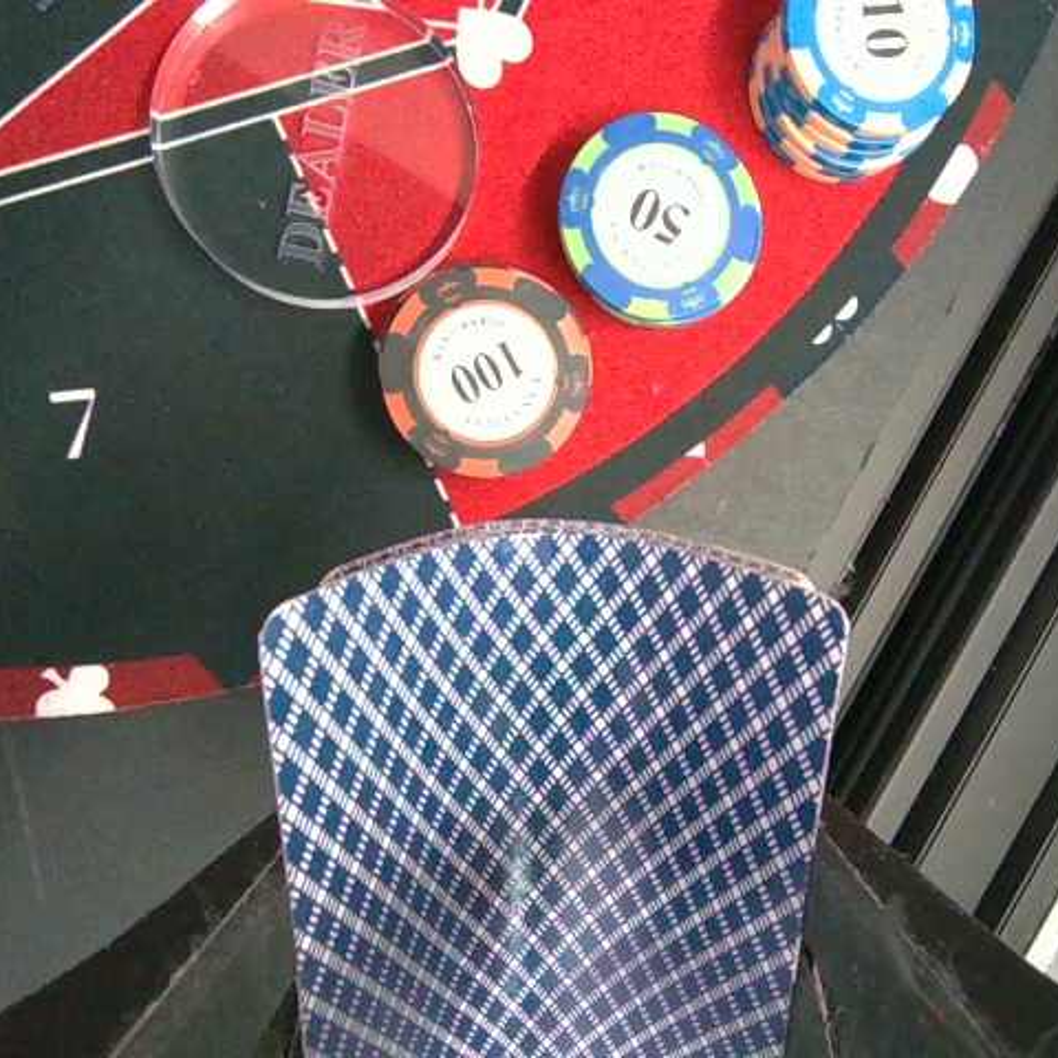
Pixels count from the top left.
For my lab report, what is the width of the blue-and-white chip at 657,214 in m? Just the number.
0.041
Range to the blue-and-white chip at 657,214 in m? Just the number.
0.168
